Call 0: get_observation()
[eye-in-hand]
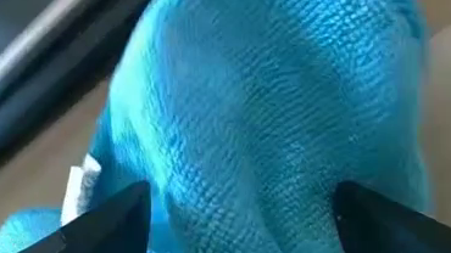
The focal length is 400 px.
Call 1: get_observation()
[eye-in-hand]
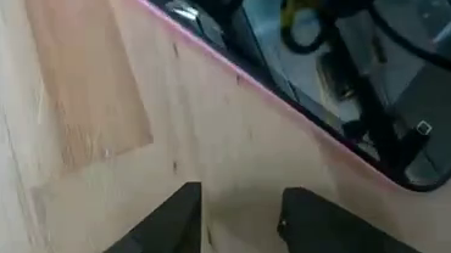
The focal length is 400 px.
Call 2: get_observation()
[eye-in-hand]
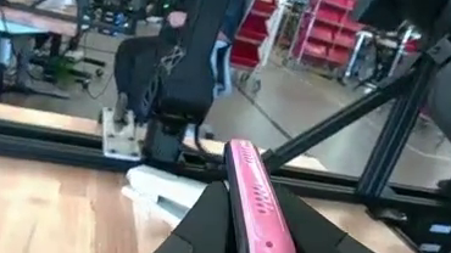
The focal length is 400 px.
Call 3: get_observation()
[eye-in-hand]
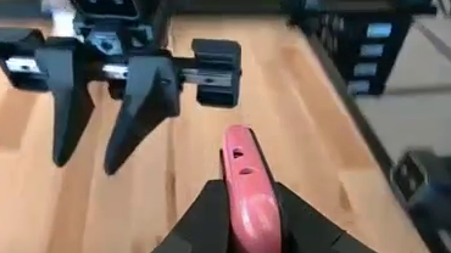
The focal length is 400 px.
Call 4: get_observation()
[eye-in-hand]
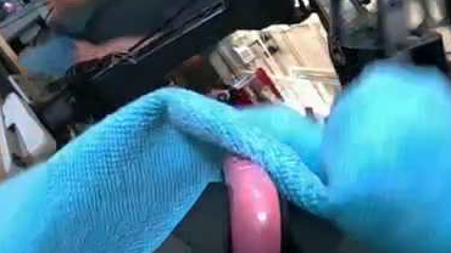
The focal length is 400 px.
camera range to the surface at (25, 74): 0.609 m
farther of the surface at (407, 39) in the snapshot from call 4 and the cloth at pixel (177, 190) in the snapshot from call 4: The surface at (407, 39) in the snapshot from call 4
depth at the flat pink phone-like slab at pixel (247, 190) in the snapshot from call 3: 0.086 m
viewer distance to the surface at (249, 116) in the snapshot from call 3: 0.516 m
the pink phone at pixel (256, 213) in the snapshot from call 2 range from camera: 0.079 m
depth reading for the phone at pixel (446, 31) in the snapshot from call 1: 0.109 m
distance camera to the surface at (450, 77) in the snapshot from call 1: 0.108 m
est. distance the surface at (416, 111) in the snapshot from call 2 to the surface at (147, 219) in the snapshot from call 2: 0.451 m
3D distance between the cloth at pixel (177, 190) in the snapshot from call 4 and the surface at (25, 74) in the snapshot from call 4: 0.581 m
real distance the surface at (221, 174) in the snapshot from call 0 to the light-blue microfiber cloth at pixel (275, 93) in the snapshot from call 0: 0.024 m
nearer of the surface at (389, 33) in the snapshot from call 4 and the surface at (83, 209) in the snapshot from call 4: The surface at (83, 209) in the snapshot from call 4
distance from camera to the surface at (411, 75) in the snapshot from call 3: 2.143 m
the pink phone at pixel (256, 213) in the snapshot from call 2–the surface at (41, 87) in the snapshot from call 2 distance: 3.134 m
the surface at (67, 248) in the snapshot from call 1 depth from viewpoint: 0.114 m
